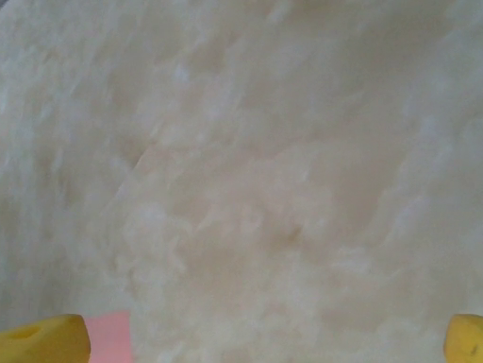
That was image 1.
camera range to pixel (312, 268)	19 centimetres
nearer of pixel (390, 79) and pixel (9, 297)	pixel (390, 79)
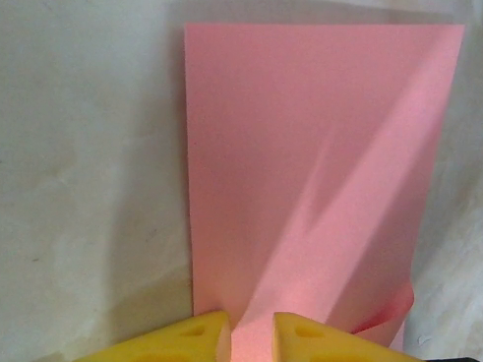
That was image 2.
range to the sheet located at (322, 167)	10 centimetres
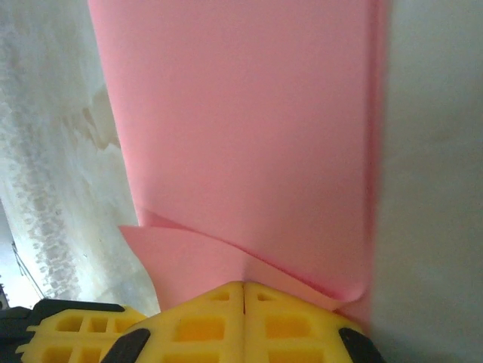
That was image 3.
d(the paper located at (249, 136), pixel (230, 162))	1 centimetre
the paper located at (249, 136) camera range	8 centimetres
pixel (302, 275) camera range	8 centimetres
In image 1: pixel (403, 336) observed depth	16 centimetres
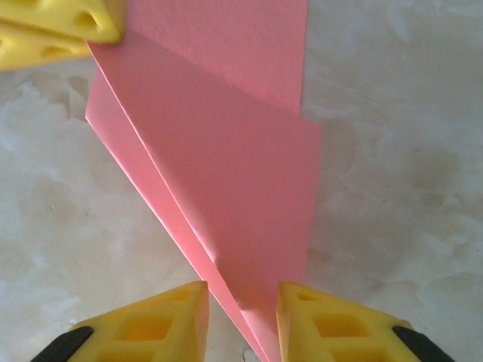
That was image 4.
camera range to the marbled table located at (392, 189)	13 centimetres
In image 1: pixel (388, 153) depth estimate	17 centimetres
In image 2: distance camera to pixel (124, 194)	7 centimetres
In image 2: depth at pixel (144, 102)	7 centimetres
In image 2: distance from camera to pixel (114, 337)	7 centimetres
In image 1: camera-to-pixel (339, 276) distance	18 centimetres
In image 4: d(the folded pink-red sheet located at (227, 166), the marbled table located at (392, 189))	7 centimetres
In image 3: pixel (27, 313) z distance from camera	13 centimetres
